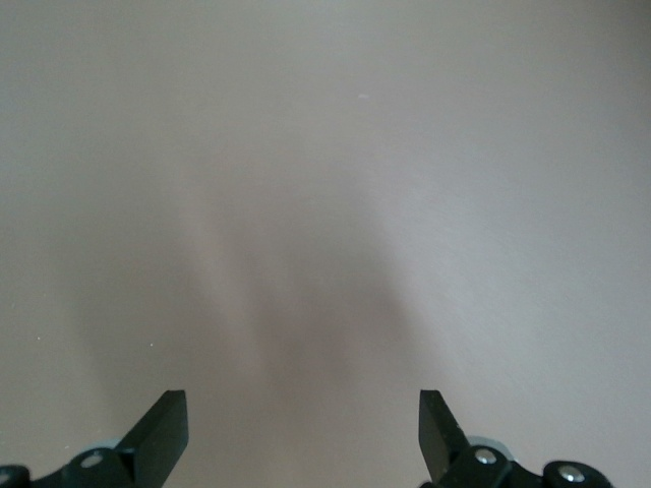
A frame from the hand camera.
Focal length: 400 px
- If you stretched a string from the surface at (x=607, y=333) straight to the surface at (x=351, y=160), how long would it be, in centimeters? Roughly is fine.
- About 23 cm.
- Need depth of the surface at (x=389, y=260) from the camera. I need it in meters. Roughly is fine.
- About 0.31 m.
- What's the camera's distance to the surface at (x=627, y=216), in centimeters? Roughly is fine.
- About 28 cm.
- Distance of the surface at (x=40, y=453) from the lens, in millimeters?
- About 365 mm.
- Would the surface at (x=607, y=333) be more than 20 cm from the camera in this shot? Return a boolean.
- True
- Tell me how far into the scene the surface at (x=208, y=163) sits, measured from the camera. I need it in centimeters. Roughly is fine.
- About 35 cm.
